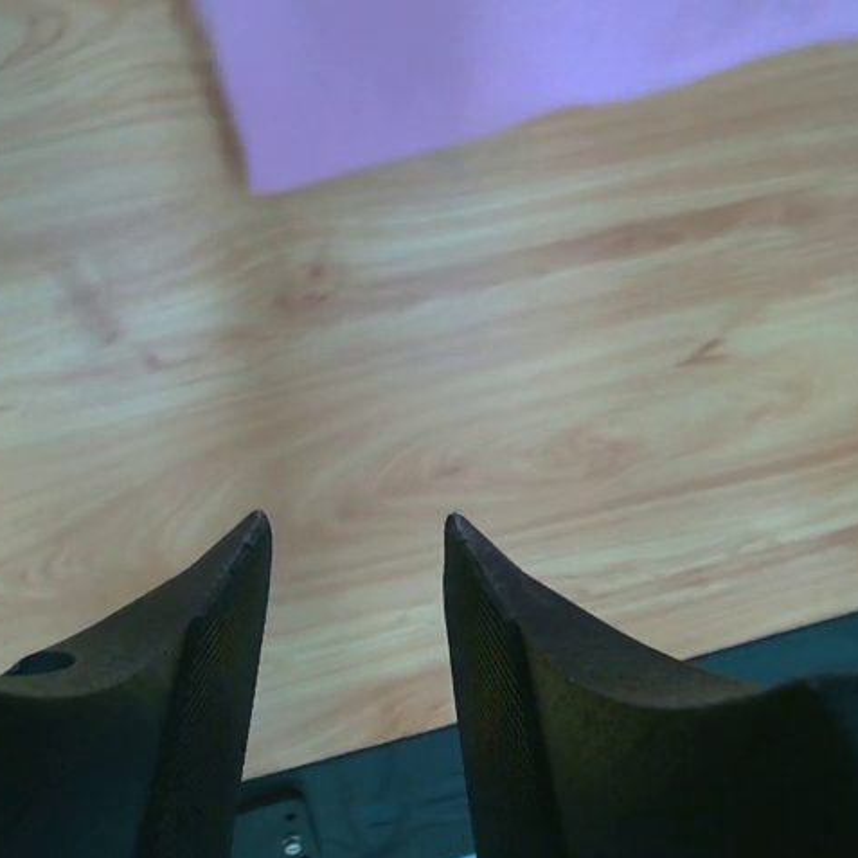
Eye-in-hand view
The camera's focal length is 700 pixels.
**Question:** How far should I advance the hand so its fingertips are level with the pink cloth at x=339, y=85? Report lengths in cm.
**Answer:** 18.5

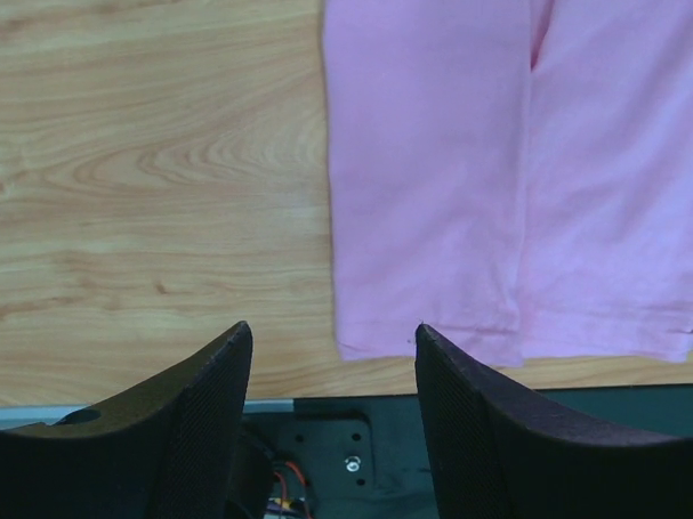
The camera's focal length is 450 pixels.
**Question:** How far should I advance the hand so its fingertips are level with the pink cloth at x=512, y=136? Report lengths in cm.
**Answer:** 13.5

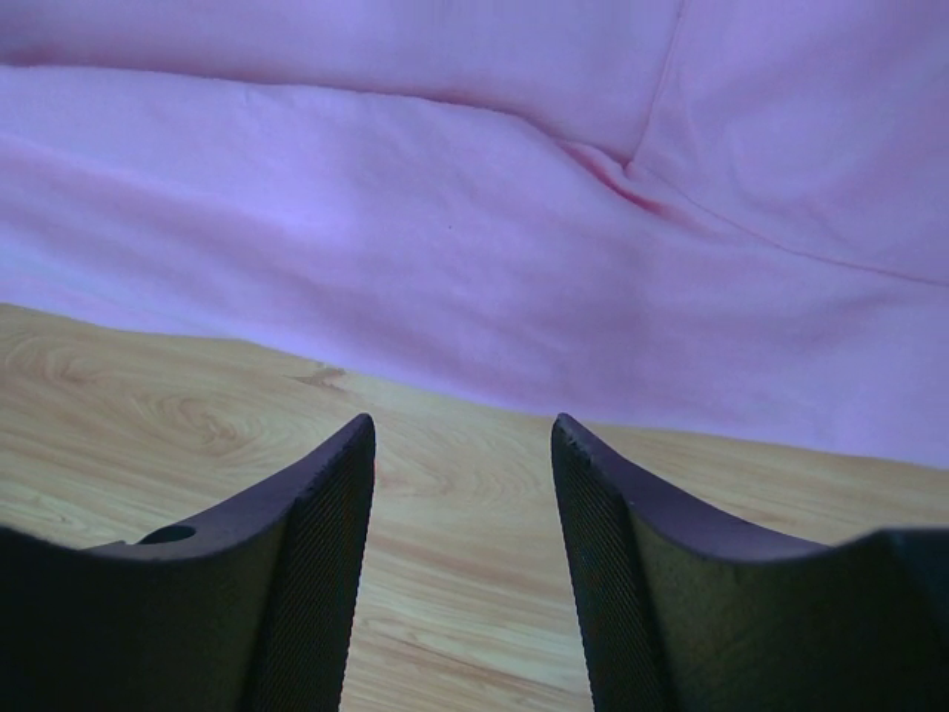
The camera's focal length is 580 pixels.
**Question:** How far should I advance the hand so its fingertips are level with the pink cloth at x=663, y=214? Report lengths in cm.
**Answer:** 7.6

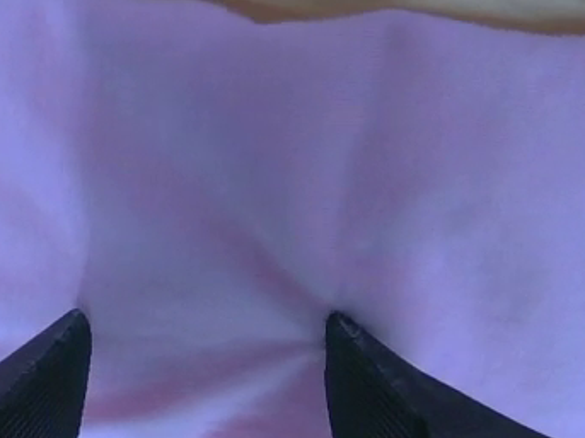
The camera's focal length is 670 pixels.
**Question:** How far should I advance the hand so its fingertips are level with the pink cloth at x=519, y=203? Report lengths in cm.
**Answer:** 1.0

